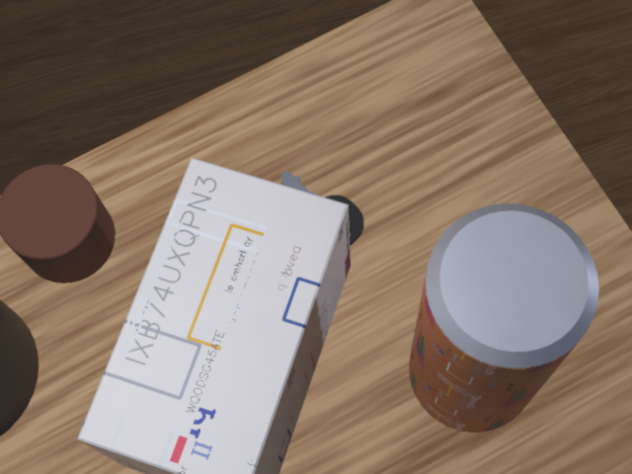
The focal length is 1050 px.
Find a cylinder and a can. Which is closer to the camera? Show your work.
Cylinder: at (56, 223), depth ≈ 43.9 cm
Can: at (499, 314), depth ≈ 31.8 cm
Comparison: 31.8 < 43.9
Closer to the camera: can
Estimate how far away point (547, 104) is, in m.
1.724
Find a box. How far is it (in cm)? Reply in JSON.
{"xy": [223, 329], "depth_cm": 37.9}
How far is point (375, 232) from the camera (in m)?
0.470
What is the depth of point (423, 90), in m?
0.493
